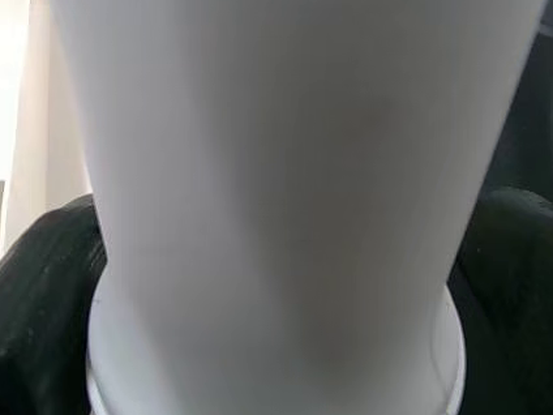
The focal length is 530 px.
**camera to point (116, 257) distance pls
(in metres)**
0.065

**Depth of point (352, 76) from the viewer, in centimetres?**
4.7

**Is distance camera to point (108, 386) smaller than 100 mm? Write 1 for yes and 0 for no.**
1

